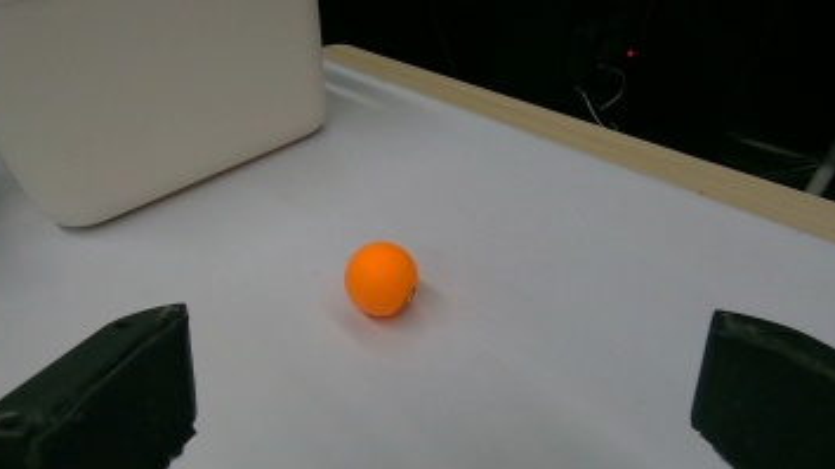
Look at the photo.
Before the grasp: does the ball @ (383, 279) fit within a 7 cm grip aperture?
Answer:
yes
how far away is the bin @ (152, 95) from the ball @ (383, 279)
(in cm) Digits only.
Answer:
21.0
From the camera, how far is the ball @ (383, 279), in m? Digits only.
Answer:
0.261
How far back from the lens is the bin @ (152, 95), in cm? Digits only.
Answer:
33.6
